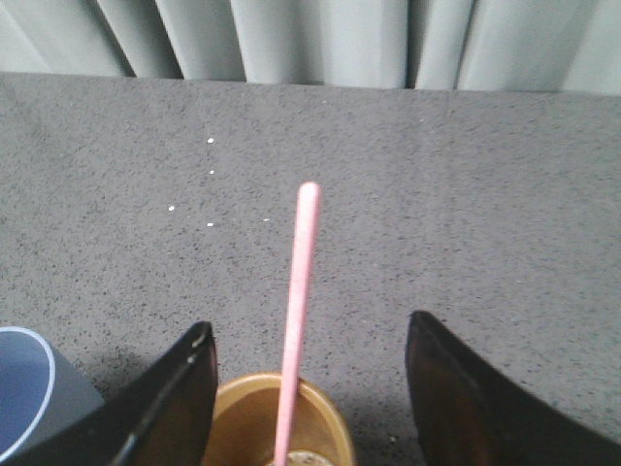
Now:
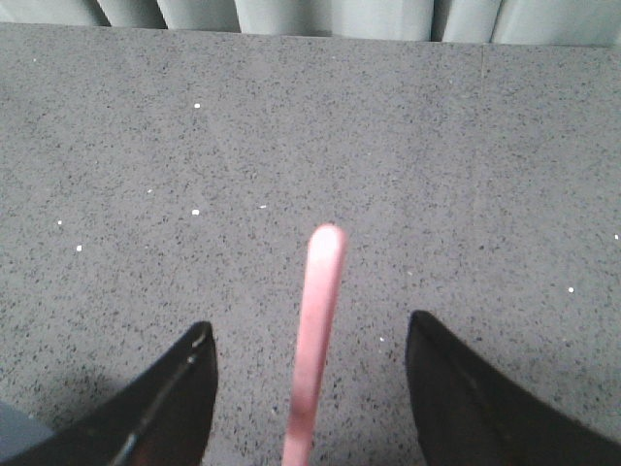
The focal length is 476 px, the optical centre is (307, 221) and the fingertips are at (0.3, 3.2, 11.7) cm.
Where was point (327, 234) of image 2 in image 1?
[308, 187]
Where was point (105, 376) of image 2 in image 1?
[135, 354]
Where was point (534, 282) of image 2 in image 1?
[488, 276]
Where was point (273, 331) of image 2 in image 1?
[275, 317]
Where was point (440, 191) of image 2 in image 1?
[412, 206]
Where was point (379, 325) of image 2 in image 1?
[363, 311]
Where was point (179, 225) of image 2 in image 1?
[196, 235]
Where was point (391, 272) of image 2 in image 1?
[372, 269]
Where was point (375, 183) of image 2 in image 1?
[360, 200]
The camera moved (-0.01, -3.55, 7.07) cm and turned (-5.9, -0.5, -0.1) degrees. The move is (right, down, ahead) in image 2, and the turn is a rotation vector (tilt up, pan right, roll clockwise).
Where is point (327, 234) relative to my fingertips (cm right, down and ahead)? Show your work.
Match in image 1: (308, 187)
Lens distortion: small
Without the rotation = (308, 187) rotated by (5.9, 0.5, 0.1) degrees = (312, 137)
Disparity in y = 137 − 234 = -97 px
Pixels from centre = 137 − 221 = -84 px
Depth = (focal length × move down − pixels from centre × move ahead) ÷ disparity = (476 × (-3.55) − (-84) × 7.07) ÷ (-97) = (-1689.8 − (-593.88)) ÷ (-97) = -1095.92 ÷ (-97) = 11.3 cm
Right of the camera = (x − centre x) × depth ÷ focal length = (327 − 307) × 11.3 ÷ 476 = 0.5 cm
Down from the camera = (y − centre y) × depth ÷ focal length = (234 − 221) × 11.3 ÷ 476 = 0.3 cm
Offset = (right, down, depth) − fingertips = (0.5, 0.3, 11.3) − (0.3, 3.2, 11.7) = (0.2, -2.9, -0.4) cm
Would the fingertips close on that exact spot? no
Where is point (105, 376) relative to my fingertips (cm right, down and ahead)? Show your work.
Match in image 1: (135, 354)
Lens distortion: small
Without the rotation = (135, 354) rotated by (5.9, 0.5, 0.1) degrees = (143, 302)
Disparity in y = 302 − 376 = -74 px
Pixels from centre = 302 − 221 = 81 px
Depth = (focal length × move down − pixels from centre × move ahead) ÷ disparity = (476 × (-3.55) − 81 × 7.07) ÷ (-74) = (-1689.8 − 572.67) ÷ (-74) = -2262.47 ÷ (-74) = 30.6 cm
Right of the camera ≈ -12.8 cm
Down from the camera ≈ 9.8 cm
Offset = (right, down, depth) − fingertips = (-12.8, 9.8, 30.6) − (0.3, 3.2, 11.7) = (-13.1, 6.6, 18.9) cm
Would the fingertips close on that exact spot? no
